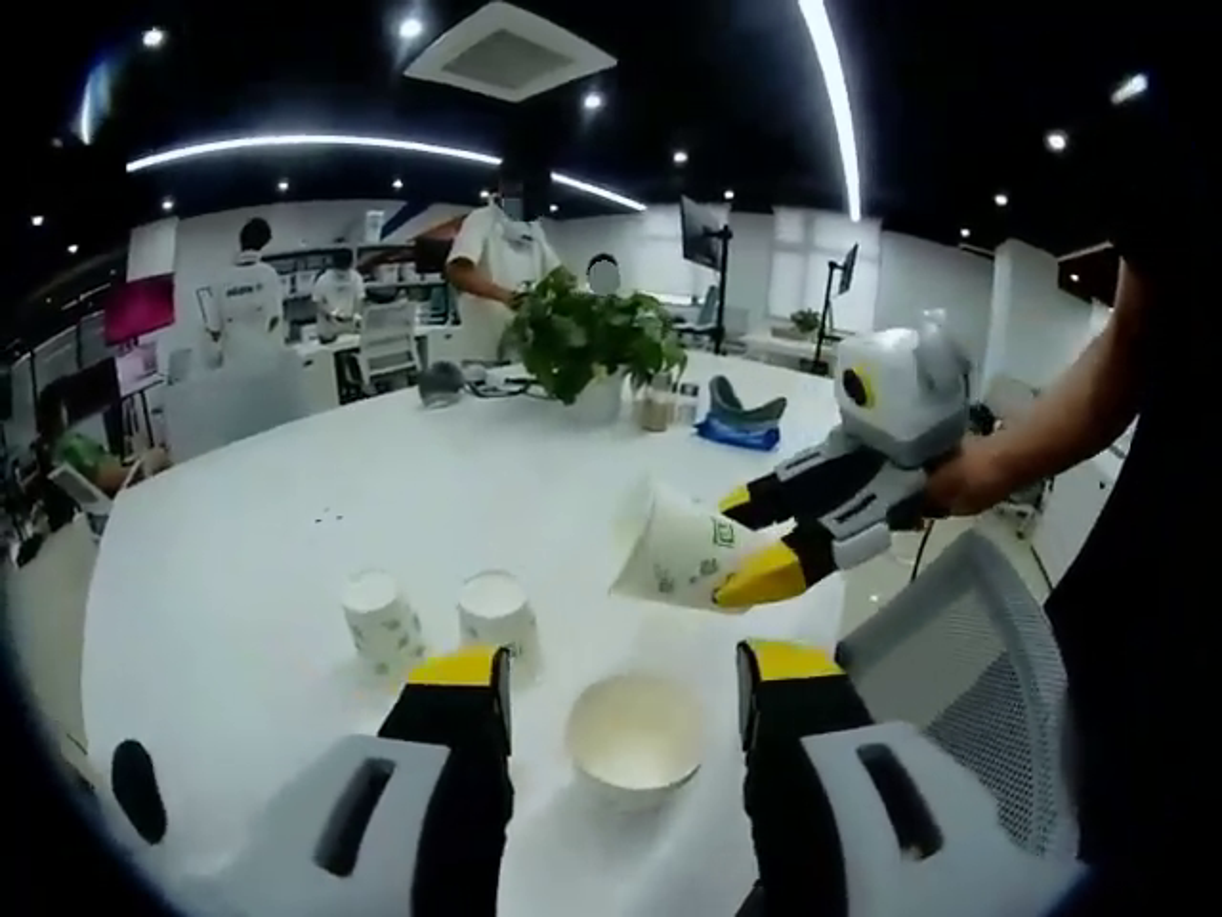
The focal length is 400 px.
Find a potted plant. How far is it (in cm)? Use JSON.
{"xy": [579, 339], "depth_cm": 74.3}
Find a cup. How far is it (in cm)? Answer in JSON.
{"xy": [493, 610], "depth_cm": 25.6}
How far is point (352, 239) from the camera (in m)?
3.904
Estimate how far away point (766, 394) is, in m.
1.269
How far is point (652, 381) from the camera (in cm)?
83.3
